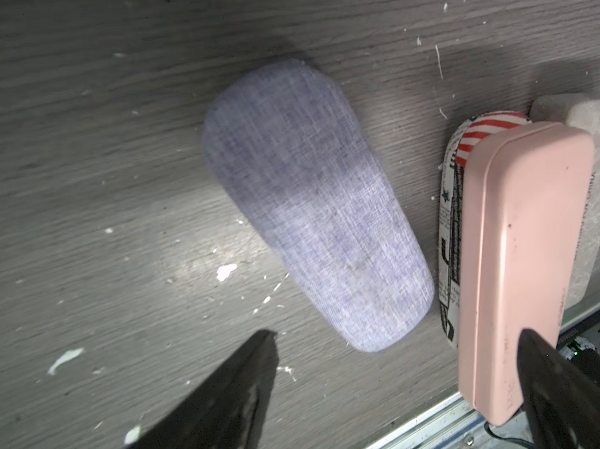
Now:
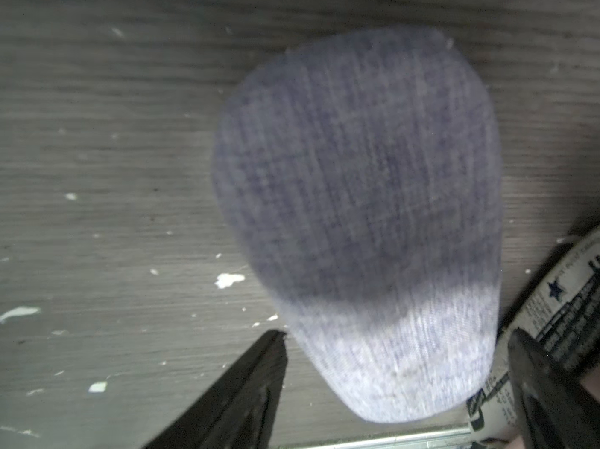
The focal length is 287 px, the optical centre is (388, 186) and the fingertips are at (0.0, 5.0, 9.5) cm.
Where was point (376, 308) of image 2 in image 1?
[315, 208]
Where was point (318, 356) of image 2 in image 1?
[295, 265]
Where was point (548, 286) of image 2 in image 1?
[442, 197]
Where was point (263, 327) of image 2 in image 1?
[261, 314]
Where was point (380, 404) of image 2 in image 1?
[355, 308]
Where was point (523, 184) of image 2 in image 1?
[394, 135]
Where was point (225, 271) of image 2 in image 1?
[222, 263]
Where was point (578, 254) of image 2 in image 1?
[445, 165]
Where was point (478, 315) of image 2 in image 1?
[387, 210]
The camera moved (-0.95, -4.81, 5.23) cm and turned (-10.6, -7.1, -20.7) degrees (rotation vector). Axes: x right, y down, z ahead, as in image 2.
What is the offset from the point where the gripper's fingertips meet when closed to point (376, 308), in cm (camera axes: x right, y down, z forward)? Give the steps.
In image 1: (315, 208)
Lens distortion: small
Without the rotation = (315, 208) rotated by (10.6, 7.1, 20.7) degrees = (357, 135)
Parallax in y = 135 - 308 = -173 px
Pixels from centre = 135 - 186 = -51 px
Depth = (focal length * move down - pixels from centre * move ahead) / parallax = (287 * (-4.81) - (-51) * 5.23) / (-173) = (-1380.47 - (-266.73)) / (-173) = -1113.74 / (-173) = 6.4 cm
Right of the camera = (x - centre x) * depth / focal length = (376 - 388) * 6.4 / 287 = -0.3 cm
Down from the camera = (y - centre y) * depth / focal length = (308 - 186) * 6.4 / 287 = 2.7 cm
Offset = (right, down, depth) - fingertips = (-0.3, 2.7, 6.4) - (0.0, 5.0, 9.5) = (-0.3, -2.3, -3.1) cm
If I closed now, would that point be between the fingertips? no
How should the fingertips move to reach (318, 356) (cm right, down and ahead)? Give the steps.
In image 1: (295, 265)
Lens distortion: small
Without the rotation = (295, 265) rotated by (10.6, 7.1, 20.7) degrees = (323, 180)
Parallax in y = 180 - 356 = -176 px
Pixels from centre = 180 - 186 = -6 px
Depth = (focal length * move down - pixels from centre * move ahead) / parallax = (287 * (-4.81) - (-6) * 5.23) / (-176) = (-1380.47 - (-31.38)) / (-176) = -1349.09 / (-176) = 7.7 cm
Right of the camera: about -1.9 cm
Down from the camera: about 4.3 cm
Offset = (right, down, depth) - fingertips = (-1.9, 4.3, 7.7) - (0.0, 5.0, 9.5) = (-1.9, -0.7, -1.8) cm
If I closed now, would that point be between the fingertips? maybe
